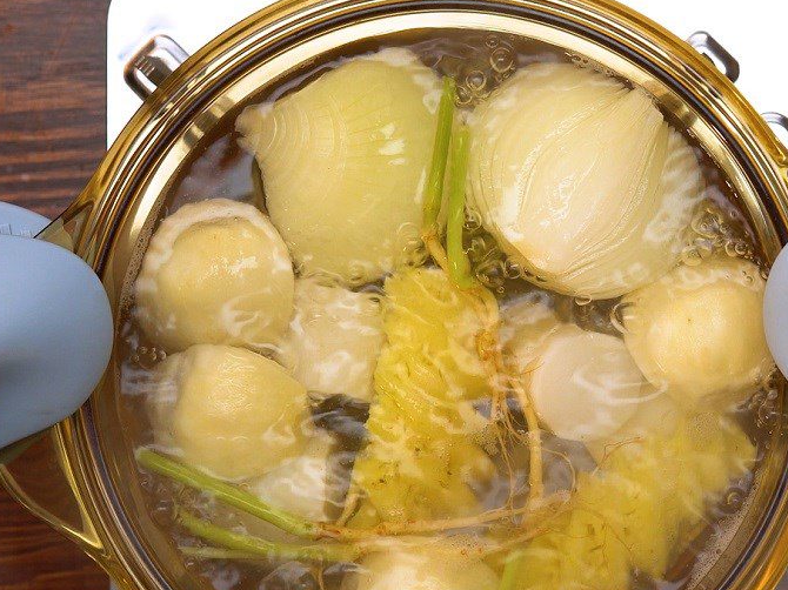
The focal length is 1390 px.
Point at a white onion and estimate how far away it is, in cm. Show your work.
Location: (582, 180)
Opposite edges: (498, 91), (667, 269)
Size in the image = √((667 − 498)² + (269 − 91)²) = 245 px
Physical size ≈ 7.7 cm
Depth = focal length × physical size ÷ size in the image = 1390 × 7.7 ÷ 245 = 43.7 cm
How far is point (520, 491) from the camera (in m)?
0.432
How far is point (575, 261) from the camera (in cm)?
43.1
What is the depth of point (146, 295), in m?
0.446
